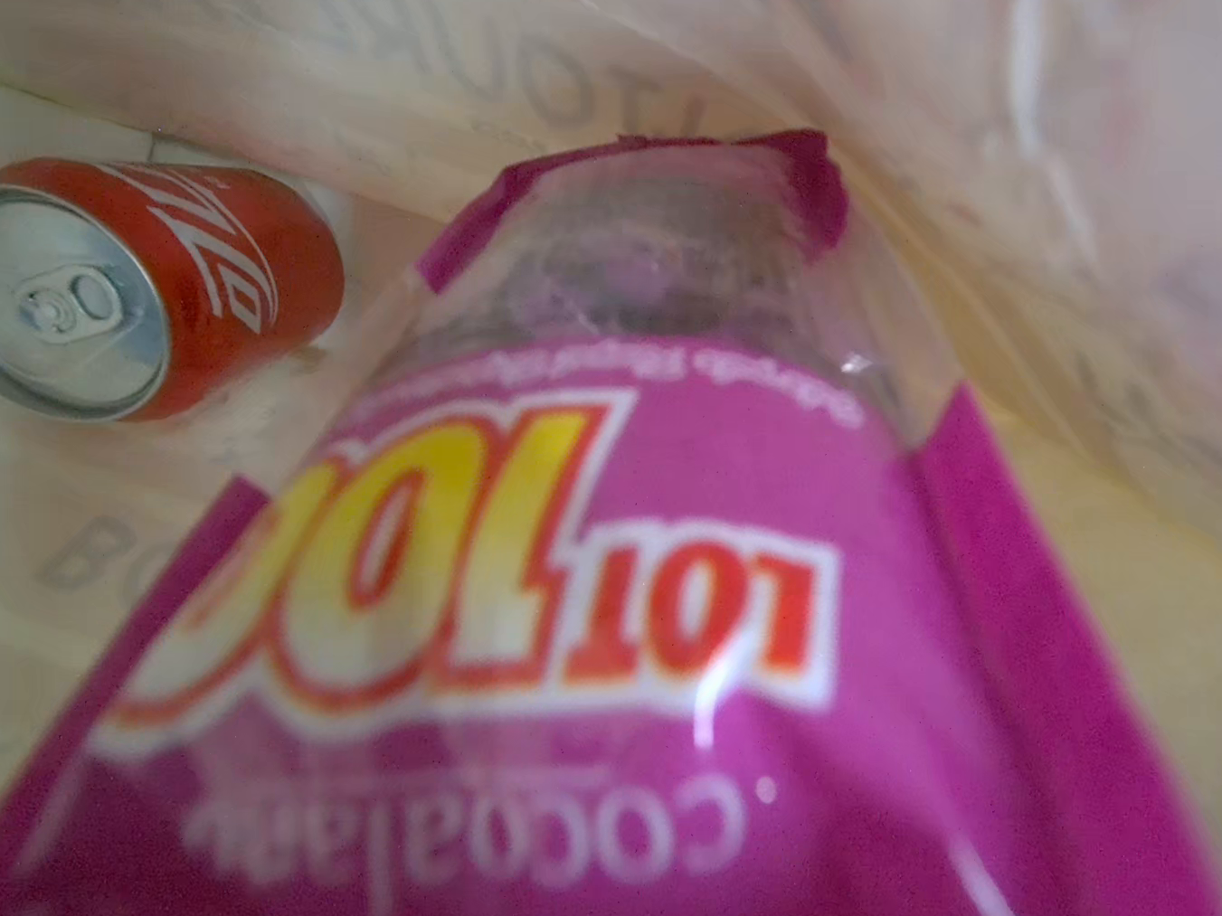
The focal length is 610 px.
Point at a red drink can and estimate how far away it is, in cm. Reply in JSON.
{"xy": [192, 281], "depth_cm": 16.7}
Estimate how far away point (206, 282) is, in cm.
17.1
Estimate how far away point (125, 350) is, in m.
0.162
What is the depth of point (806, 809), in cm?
6.1
